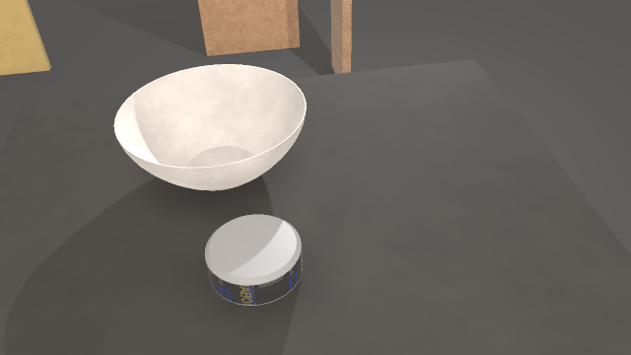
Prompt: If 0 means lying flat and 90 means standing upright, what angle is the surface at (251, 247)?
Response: 0 deg

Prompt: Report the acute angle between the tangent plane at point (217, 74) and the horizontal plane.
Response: 73 deg

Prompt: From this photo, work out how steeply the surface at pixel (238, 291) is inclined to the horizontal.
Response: 90 deg

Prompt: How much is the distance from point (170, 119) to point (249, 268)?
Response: 10.0 inches

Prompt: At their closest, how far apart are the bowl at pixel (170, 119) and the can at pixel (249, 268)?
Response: 1.5 inches

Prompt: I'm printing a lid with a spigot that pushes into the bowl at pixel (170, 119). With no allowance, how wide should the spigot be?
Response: 7.7 inches

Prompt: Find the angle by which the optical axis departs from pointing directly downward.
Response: 51 deg

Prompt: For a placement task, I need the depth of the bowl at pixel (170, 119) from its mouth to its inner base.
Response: 3.0 inches

